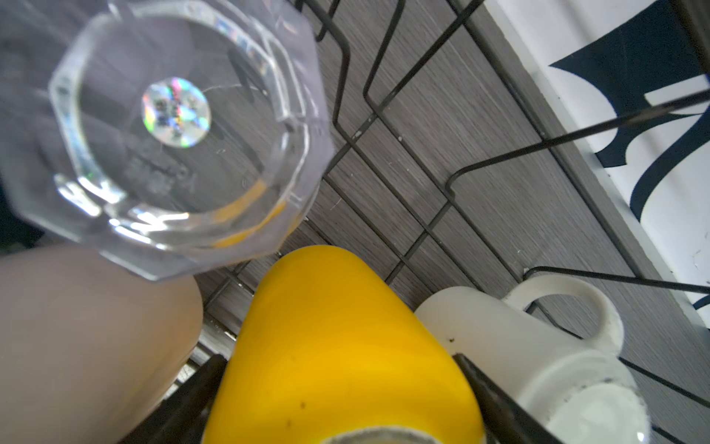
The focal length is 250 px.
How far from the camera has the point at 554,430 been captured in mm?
92

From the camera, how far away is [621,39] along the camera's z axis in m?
0.183

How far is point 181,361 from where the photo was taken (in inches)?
4.32

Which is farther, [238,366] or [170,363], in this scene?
[170,363]

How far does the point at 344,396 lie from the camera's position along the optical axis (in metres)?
0.054

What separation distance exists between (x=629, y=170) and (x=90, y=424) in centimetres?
40.3

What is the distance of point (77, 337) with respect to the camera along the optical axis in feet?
0.220

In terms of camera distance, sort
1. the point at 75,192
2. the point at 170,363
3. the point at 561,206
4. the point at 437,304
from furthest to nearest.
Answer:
the point at 561,206 → the point at 437,304 → the point at 170,363 → the point at 75,192

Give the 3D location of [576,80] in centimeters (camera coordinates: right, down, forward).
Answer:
(20.9, -11.8, 21.7)

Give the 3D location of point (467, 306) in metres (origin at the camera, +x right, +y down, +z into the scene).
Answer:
(0.075, 0.045, 0.144)

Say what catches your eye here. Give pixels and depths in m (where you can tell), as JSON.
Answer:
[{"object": "yellow mug", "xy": [337, 346]}, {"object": "clear glass", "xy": [172, 126]}, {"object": "cream mug", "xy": [538, 346], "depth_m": 0.106}]

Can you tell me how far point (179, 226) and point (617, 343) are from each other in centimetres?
18.5

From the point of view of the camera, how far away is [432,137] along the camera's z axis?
18.7cm

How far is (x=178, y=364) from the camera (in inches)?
4.19

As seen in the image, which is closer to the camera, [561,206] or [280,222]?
[280,222]

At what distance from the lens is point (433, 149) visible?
0.616 ft

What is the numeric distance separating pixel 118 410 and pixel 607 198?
0.362 m

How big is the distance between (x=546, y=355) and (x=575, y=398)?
0.014 meters
